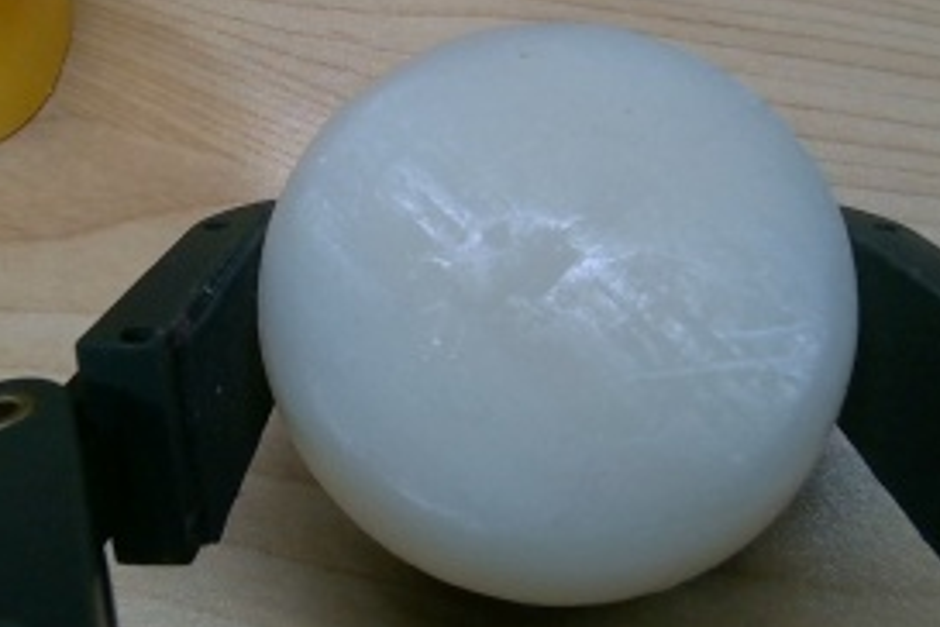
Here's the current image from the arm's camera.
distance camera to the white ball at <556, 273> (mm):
70
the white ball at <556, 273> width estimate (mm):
59
